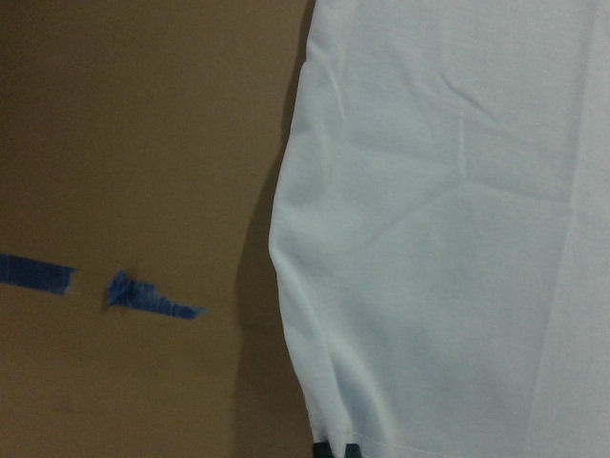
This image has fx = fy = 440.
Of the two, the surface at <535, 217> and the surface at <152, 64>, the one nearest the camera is the surface at <152, 64>.
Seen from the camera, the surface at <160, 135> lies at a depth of 17.2 centimeters.
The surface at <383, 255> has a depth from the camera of 18.9 centimeters.
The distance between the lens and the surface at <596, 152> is 21.5 centimeters.
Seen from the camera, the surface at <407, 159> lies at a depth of 19.3 centimeters.
